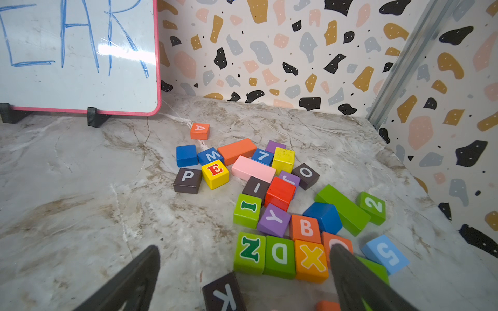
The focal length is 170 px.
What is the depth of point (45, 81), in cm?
29.9
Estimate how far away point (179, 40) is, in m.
0.411
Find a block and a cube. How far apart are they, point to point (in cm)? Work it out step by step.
Block: pixel (355, 218), depth ≈ 20.7 cm
Cube: pixel (251, 243), depth ≈ 17.2 cm
Gap in the image plane ≈ 12.5 cm
Depth gap = 20.7 - 17.2 = 3.5 cm
Total distance = sqrt(gap in the image plane^2 + depth gap^2) = sqrt(12.5^2 + 3.5^2) = 13.0 cm
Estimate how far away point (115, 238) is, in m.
0.183
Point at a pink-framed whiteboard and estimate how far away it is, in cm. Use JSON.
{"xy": [80, 49], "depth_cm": 29.5}
